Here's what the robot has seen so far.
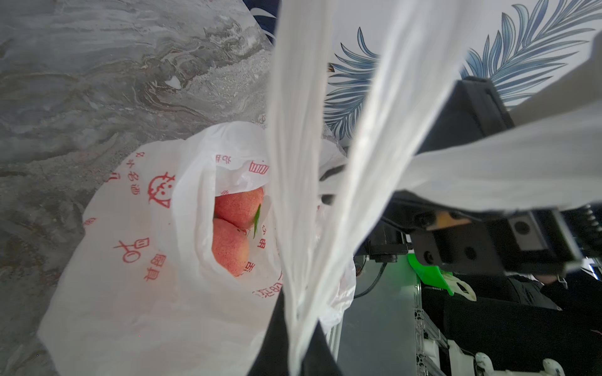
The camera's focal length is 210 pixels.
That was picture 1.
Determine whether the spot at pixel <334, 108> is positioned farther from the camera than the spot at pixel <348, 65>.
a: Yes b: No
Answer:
a
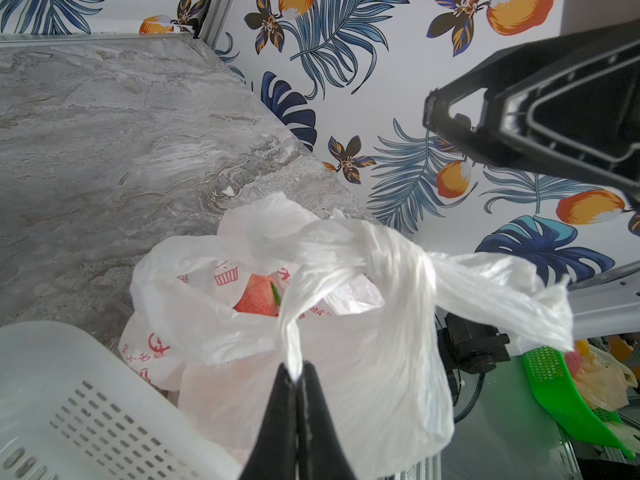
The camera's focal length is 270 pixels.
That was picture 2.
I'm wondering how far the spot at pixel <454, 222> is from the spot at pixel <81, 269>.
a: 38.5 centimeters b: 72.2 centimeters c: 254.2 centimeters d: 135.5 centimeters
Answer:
b
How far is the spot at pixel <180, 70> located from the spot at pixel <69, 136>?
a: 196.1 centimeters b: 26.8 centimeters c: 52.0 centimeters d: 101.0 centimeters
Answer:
b
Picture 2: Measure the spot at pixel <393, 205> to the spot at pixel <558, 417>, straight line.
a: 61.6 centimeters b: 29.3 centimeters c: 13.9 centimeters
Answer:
a
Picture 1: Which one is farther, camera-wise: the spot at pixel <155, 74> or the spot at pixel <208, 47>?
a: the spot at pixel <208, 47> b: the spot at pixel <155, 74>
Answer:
a
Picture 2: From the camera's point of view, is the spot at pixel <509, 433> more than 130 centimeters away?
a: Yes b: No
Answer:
b
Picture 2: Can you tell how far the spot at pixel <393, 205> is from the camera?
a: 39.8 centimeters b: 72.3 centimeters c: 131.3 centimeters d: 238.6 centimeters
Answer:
b
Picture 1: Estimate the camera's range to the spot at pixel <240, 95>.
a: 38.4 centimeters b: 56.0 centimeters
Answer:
a
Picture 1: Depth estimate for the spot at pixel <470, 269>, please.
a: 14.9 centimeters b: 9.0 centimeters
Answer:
a
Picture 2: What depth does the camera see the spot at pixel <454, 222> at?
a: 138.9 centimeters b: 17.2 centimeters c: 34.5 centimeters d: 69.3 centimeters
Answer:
d
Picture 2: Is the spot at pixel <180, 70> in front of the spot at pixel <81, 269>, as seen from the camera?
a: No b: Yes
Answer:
a
